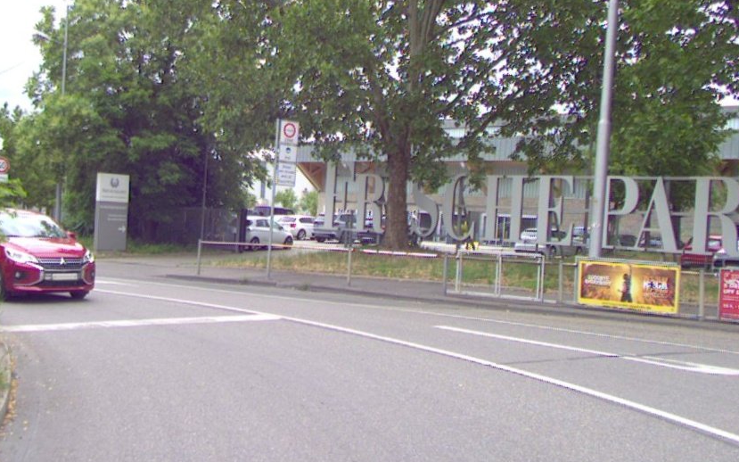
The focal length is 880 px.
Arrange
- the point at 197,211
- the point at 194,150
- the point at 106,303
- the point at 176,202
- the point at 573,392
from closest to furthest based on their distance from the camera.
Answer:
the point at 573,392, the point at 106,303, the point at 194,150, the point at 176,202, the point at 197,211

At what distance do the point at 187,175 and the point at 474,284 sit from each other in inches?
764

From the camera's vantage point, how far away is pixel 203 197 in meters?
38.7

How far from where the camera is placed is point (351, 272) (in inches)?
864

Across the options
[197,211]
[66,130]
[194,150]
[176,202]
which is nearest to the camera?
[66,130]

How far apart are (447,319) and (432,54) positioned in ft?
46.8

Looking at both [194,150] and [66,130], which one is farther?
[194,150]

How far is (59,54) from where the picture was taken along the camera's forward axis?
119 feet

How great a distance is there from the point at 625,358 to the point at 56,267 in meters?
8.21

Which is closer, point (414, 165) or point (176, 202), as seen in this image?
point (414, 165)

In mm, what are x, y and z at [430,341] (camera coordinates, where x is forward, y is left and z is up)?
(10793, -668, -1244)

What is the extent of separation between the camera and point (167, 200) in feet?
123

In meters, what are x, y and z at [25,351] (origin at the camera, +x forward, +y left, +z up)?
(8.49, 3.46, -1.18)

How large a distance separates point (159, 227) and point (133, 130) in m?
4.89

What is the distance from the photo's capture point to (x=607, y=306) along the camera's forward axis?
1889 centimetres

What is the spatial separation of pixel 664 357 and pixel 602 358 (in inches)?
36.2

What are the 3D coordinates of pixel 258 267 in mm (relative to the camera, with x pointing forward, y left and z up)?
(26511, 3324, -1052)

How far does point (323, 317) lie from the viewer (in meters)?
12.6

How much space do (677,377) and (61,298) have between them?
29.5 ft

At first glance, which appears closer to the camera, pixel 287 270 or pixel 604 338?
pixel 604 338

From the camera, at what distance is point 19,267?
13009mm

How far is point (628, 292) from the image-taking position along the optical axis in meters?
18.5

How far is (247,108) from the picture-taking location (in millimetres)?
30706
